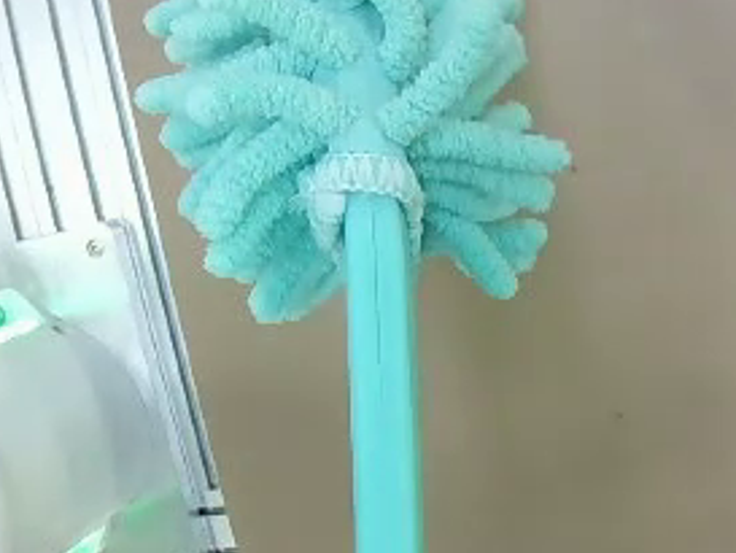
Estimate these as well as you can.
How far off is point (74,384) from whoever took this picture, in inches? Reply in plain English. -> The z-distance from the camera to point (74,384) is 21.4 in.
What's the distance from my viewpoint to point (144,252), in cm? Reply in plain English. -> In camera coordinates, point (144,252) has a depth of 57.2 cm.
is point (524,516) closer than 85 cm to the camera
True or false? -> true
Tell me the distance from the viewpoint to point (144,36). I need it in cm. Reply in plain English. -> The distance between the lens and point (144,36) is 40.6 cm.
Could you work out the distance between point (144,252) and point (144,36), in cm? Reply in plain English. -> The distance separating point (144,252) and point (144,36) is roughly 19.3 cm.
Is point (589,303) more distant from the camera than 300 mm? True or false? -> true
